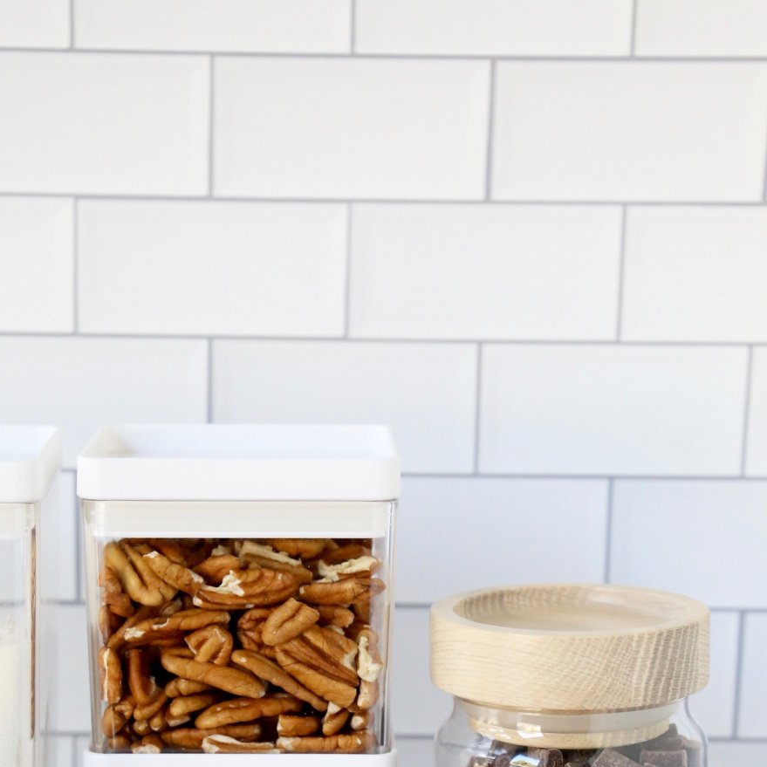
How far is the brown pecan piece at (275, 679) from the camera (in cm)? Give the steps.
Opposite edges: (232, 652), (326, 703)
True span ≈ 3.8 cm
Apparent span = √((326 − 232)² + (703 − 652)²) = 107 px
Focal length ≈ 2850 px
Distance = focal length × true span ÷ apparent span = 2850 × 3.8 ÷ 107 = 101.2 cm
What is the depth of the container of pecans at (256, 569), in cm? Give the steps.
Opposite edges: (239, 426), (239, 754)
True span ≈ 11.7 cm
Apparent span = 754 − 426 = 328 px
Distance = focal length × true span ÷ apparent span = 2850 × 11.7 ÷ 328 = 101.7 cm
